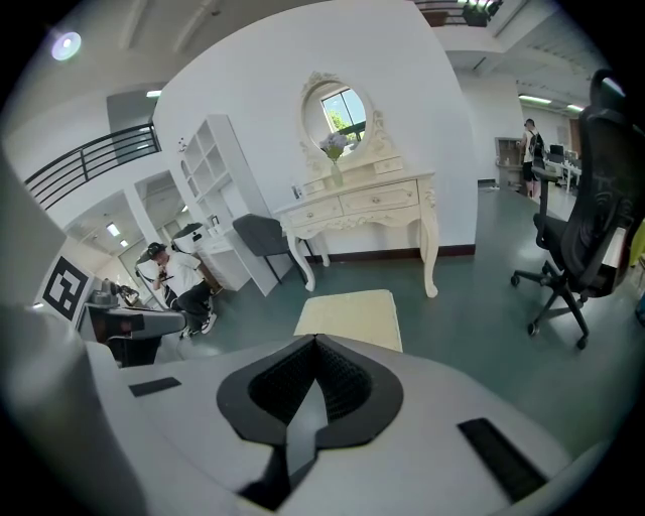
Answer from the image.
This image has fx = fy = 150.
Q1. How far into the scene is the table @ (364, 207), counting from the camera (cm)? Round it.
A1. 78 cm

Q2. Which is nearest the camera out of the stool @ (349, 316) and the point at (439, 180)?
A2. the stool @ (349, 316)

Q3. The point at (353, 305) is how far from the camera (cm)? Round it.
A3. 56 cm

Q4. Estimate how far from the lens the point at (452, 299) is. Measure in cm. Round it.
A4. 80 cm

